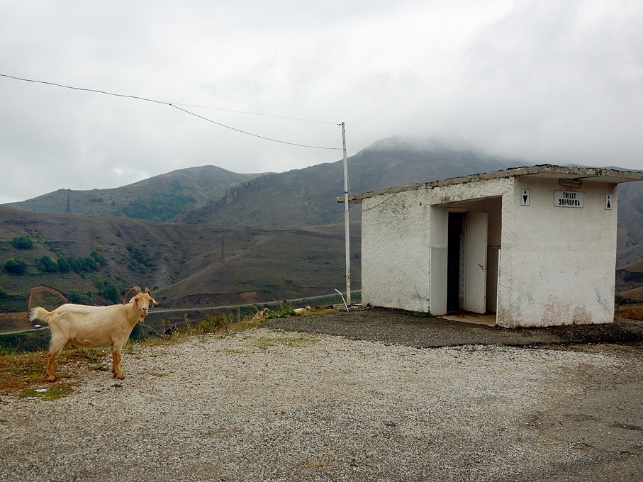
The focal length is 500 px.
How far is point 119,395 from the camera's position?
18.5 ft

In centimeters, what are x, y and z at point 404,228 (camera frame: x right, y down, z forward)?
(216, -32, 1291)

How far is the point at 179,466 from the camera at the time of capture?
3848 millimetres

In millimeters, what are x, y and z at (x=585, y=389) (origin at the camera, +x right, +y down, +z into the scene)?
(3312, 1861, 6148)

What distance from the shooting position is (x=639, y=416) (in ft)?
16.9

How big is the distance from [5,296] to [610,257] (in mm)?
42381

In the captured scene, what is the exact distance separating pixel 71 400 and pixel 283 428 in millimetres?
2419

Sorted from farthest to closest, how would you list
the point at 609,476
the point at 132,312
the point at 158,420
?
the point at 132,312
the point at 158,420
the point at 609,476

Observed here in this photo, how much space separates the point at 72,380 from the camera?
621 centimetres

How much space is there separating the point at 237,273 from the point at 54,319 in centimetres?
5140

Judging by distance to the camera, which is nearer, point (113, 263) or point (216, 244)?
point (113, 263)

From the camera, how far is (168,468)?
381 cm

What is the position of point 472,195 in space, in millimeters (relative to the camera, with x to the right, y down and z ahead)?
(3322, -989, 10865)

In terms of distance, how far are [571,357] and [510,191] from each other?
3556 mm

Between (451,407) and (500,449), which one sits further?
(451,407)

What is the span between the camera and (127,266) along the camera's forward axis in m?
61.1

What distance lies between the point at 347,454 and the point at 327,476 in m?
0.46

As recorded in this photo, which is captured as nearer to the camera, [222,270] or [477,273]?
[477,273]

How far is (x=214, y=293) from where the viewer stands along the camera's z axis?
5195 centimetres

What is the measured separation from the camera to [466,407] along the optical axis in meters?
5.33

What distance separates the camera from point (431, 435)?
4.54 m

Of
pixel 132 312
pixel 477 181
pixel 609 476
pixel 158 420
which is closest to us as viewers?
pixel 609 476

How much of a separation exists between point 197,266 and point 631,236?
63.9 meters
